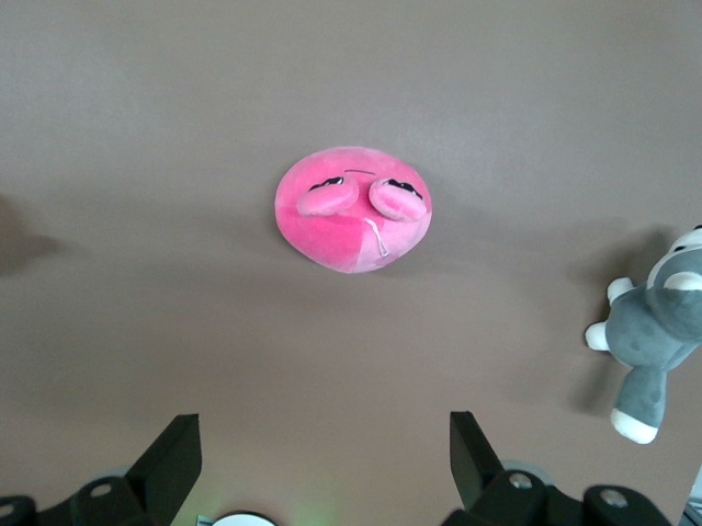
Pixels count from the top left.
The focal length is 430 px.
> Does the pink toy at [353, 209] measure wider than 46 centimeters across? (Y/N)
N
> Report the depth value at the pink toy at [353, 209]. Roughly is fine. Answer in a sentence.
It's about 46 centimeters away.
